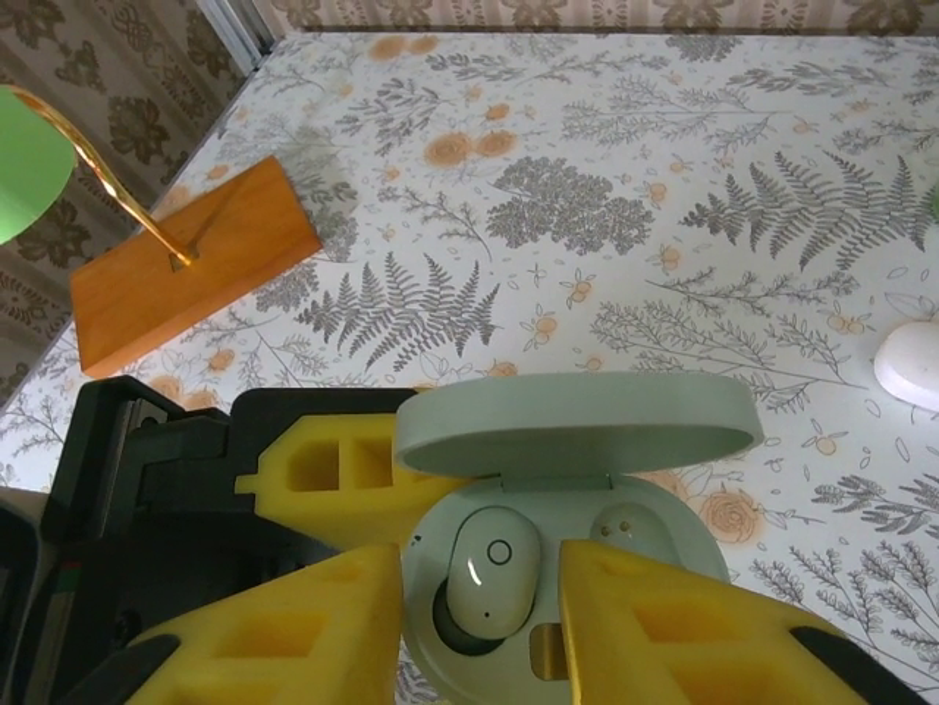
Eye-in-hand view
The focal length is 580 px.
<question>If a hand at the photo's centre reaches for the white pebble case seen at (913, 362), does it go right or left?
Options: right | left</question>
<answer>right</answer>
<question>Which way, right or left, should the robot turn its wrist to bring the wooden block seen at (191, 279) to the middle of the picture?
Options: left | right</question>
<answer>left</answer>
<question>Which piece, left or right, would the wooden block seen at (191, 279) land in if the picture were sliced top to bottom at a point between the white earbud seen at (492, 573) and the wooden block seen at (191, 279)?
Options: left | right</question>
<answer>left</answer>
